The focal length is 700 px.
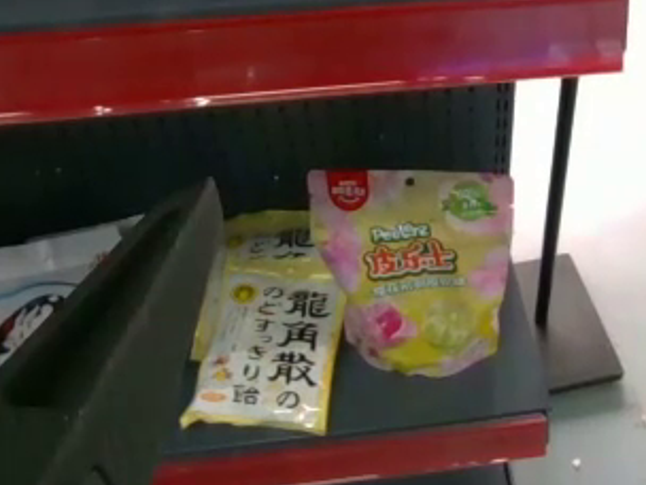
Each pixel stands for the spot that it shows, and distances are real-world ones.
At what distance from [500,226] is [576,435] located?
777mm

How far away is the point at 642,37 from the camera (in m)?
1.96

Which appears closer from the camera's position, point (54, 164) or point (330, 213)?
point (330, 213)

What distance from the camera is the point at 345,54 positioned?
12.96 inches

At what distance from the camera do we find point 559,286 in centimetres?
138.2

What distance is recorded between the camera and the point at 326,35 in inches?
12.84

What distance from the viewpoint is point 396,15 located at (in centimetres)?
32.2

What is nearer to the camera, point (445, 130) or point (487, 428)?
point (487, 428)

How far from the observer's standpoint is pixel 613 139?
170.9 centimetres

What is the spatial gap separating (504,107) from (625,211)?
3.050ft

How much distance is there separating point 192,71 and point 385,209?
0.909 ft

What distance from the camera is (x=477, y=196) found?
0.56 metres

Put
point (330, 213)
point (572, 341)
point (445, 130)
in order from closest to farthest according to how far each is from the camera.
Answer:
point (330, 213)
point (445, 130)
point (572, 341)

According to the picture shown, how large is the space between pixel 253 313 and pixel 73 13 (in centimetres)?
42.8

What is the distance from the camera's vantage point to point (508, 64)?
0.33m

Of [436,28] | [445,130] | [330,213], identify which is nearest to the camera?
[436,28]

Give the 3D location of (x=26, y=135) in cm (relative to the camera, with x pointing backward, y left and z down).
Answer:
(-79.9, 31.6, -11.6)

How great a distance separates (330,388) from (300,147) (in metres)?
0.28

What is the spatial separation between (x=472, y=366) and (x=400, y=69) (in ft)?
1.38

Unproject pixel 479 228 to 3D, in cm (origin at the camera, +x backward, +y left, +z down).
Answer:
(-57.3, -13.0, -1.1)

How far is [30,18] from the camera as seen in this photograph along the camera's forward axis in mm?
333

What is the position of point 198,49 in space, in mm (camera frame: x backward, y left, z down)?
(-331, 57, -89)

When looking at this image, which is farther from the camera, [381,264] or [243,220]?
[243,220]
